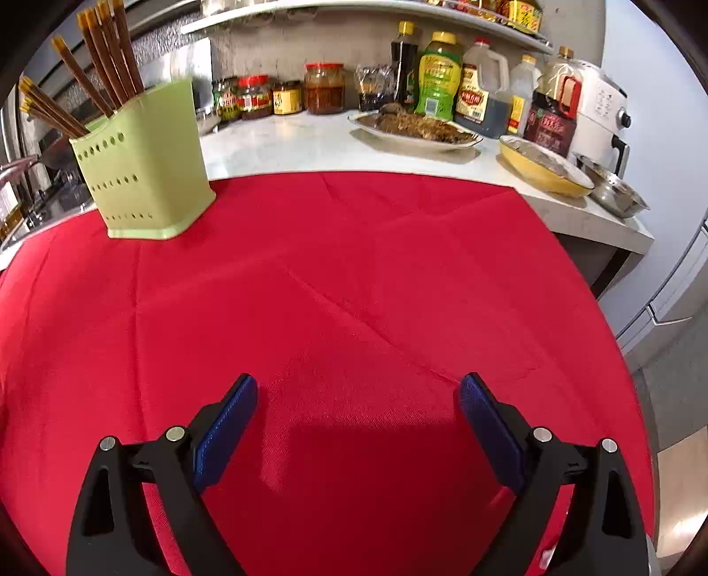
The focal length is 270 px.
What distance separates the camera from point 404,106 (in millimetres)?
507

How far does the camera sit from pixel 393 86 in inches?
18.33

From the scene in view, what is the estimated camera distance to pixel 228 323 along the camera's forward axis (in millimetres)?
150

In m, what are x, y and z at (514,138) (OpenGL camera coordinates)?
(0.284, 0.297, -0.364)

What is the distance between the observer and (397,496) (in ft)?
0.32

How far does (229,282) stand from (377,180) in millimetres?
186

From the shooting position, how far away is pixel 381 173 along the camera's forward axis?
0.923ft

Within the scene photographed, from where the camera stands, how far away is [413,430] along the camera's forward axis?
117 mm

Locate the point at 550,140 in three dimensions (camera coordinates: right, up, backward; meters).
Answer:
(0.397, 0.333, -0.378)

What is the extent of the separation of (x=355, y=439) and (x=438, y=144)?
36.7cm

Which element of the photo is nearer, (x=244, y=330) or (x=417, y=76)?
(x=244, y=330)

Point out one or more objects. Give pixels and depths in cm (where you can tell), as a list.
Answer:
- food platter (415, 128): 35.8 cm
- steel bowl (620, 195)
- yellow dish (544, 165): 28.8 cm
- white appliance (597, 114)

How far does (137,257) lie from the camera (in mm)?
188

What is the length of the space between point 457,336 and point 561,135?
0.55m

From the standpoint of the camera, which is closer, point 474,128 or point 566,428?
point 566,428

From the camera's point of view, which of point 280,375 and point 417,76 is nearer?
point 280,375

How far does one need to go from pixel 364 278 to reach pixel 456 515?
0.15 meters

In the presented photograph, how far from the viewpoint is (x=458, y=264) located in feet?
0.62
